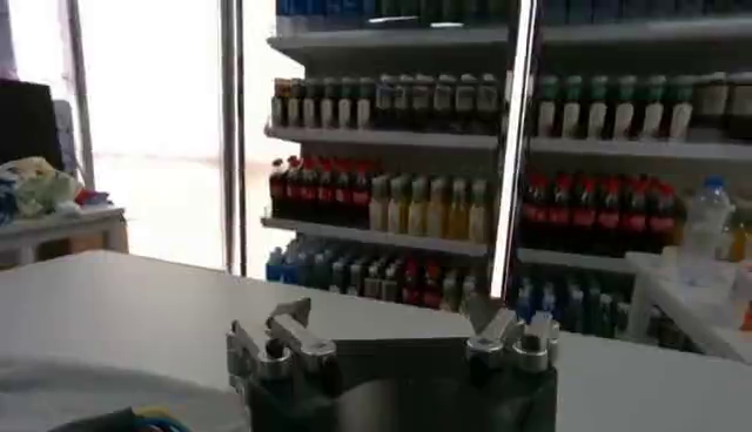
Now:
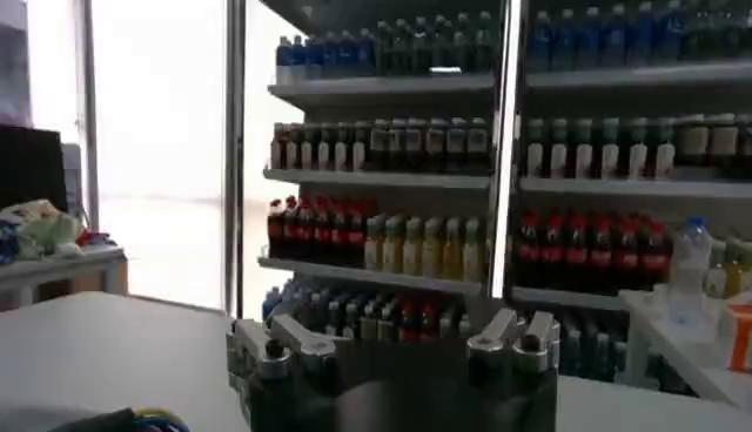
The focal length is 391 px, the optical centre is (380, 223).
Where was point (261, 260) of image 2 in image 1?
[264, 220]
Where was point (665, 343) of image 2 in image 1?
[673, 304]
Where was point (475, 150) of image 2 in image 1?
[484, 109]
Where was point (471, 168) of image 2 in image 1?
[479, 127]
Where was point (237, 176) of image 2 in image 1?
[238, 133]
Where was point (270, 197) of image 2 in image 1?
[272, 156]
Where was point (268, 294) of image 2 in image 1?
[271, 254]
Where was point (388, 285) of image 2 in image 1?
[392, 246]
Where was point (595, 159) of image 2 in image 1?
[608, 118]
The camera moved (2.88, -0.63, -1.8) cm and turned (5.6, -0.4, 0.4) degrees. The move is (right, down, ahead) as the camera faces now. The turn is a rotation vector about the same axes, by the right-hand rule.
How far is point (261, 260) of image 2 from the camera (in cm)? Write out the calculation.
Same point in image 1: (264, 220)
Lens distortion: small
Corrected for the turn = (264, 220) rotated by (-5.6, 0.4, -0.4) degrees = (267, 259)
Shift in x = 267 - 261 = 6 px, too small to triangulate
Depth by eye ~ 159.1 cm
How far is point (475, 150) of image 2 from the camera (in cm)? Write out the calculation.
Same point in image 1: (484, 109)
Lens distortion: small
Corrected for the turn = (484, 109) rotated by (-5.6, 0.4, -0.4) degrees = (484, 149)
Shift in x = 484 - 475 = 9 px, too small to triangulate
Depth by eye ~ 134.3 cm
